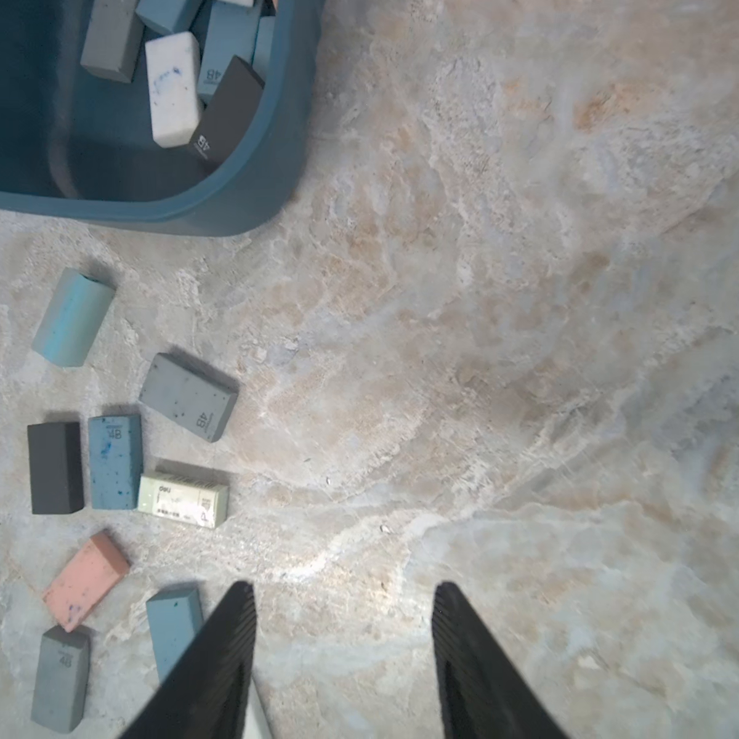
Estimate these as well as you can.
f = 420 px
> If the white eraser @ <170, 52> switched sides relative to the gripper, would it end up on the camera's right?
Yes
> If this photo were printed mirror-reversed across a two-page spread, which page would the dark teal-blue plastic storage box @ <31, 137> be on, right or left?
Right
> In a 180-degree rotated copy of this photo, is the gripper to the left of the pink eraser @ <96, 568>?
Yes
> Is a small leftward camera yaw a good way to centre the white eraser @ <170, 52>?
Yes
